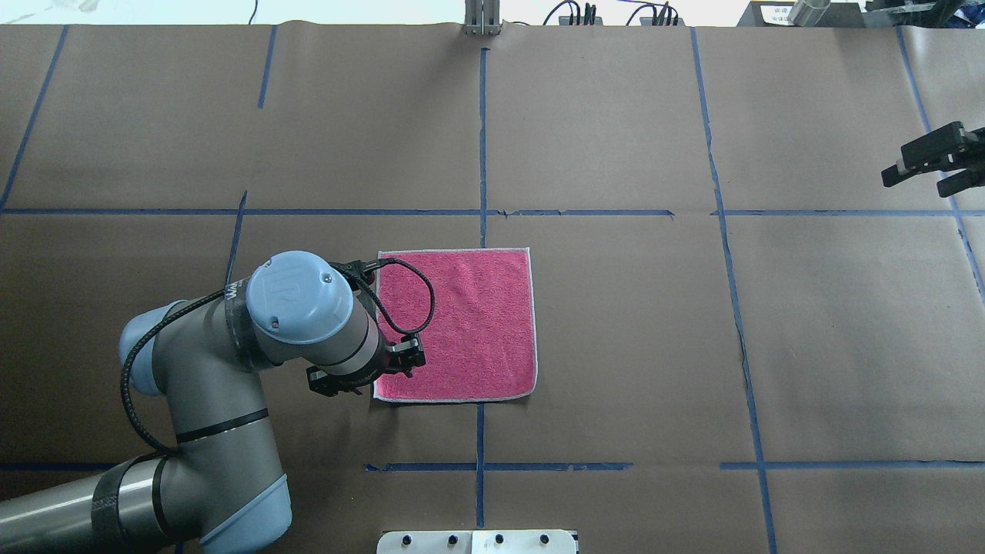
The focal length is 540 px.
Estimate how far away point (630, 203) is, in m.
0.903
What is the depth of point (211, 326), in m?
0.449
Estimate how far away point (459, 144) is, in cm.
94.4
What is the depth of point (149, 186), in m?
0.902
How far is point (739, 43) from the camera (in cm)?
103.1
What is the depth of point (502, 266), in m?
0.860
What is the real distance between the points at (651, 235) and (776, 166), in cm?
26.4
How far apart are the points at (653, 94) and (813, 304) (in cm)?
45.3
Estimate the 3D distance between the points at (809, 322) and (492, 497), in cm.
55.1
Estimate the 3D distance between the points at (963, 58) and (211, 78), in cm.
141.3
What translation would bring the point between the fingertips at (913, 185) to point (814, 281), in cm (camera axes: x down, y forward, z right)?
12.1, 19.3, -0.7
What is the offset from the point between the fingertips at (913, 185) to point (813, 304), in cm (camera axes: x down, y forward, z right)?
15.7, 18.5, -1.4
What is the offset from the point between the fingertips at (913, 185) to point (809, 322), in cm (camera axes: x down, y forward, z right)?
18.5, 16.7, -3.0
